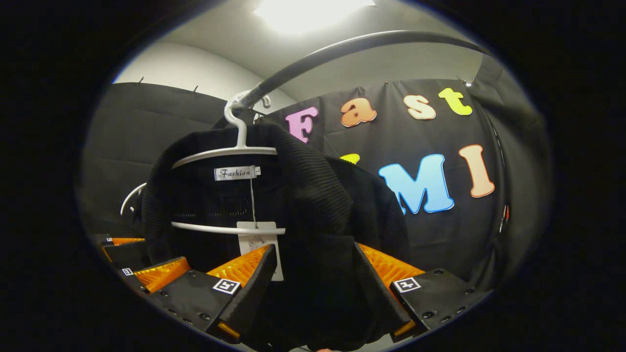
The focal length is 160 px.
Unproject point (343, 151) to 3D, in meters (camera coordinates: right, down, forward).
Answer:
(0.165, -0.178, 0.857)

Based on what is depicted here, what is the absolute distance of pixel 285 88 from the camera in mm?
2273

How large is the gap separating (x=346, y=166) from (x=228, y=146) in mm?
136

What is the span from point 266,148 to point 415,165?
29.02 inches

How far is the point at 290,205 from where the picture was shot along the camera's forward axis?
6.16 inches

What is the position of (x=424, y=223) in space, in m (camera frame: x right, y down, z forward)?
(0.506, 0.229, 0.569)

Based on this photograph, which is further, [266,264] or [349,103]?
[349,103]

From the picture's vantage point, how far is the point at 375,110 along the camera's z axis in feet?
2.73

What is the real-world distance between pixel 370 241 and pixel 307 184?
4.01 inches

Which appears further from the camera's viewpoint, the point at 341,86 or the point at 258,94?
the point at 341,86

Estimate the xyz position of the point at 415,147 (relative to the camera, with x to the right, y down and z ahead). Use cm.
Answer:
(51.5, -18.5, 66.7)

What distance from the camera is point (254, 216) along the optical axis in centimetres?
15.6

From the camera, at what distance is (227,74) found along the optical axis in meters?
1.50

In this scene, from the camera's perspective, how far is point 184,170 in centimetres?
13.8

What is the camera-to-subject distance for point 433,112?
2.080 feet

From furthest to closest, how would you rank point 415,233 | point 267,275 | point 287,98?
1. point 287,98
2. point 415,233
3. point 267,275

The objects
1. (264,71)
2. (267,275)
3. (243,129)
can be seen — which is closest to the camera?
(267,275)

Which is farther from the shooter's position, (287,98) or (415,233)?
(287,98)

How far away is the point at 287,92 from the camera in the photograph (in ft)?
7.83

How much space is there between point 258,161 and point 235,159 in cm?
2.6

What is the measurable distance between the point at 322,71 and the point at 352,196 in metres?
2.55

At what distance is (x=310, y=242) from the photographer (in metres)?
0.14

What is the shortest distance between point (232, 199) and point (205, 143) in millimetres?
79
